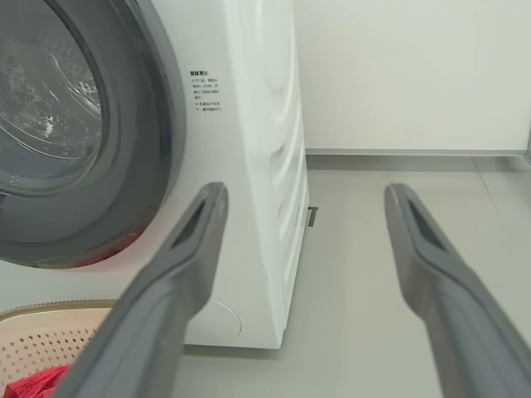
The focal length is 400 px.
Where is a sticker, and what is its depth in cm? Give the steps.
Position in the image: (204, 82)
Endpoints: (203, 71), (208, 111)
Apparent size = sqrt((208 - 203)^2 + (111 - 71)^2) = 40 px
True size: about 4.1 cm
Distance from the camera = focal length * true size / apparent size = 400 * 4.1 / 40 = 41.0 cm
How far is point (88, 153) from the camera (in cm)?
50.0
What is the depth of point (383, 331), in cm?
63.9
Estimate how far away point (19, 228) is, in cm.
51.9
